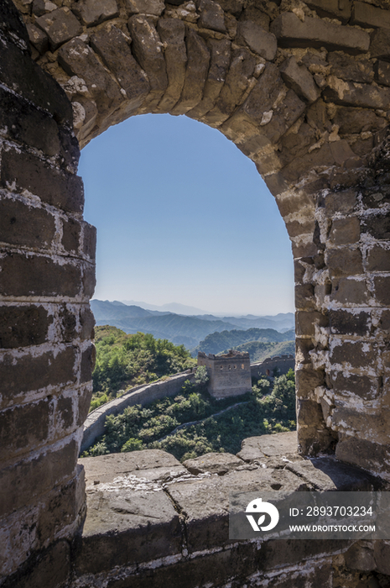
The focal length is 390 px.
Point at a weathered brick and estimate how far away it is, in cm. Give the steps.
Position in the image: (318, 34)
Endpoints: (271, 26), (369, 43)
Size in pixels = √((369 − 271)² + (43 − 26)²) = 99 px
Real size ≈ 36.8 cm
Distance = focal length × real size / size in pixels = 390 × 36.8 / 99 = 145.0 cm
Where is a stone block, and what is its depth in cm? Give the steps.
Position in the image: (216, 501)
Endpoints: (186, 519), (285, 470)
Size in pixels = √((285 − 186)² + (519 − 470)²) = 110 px
Real size ≈ 36.4 cm
Distance = focal length × real size / size in pixels = 390 × 36.4 / 110 = 129.1 cm
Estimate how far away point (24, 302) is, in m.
1.153
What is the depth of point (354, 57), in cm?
148.3
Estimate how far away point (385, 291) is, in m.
1.358
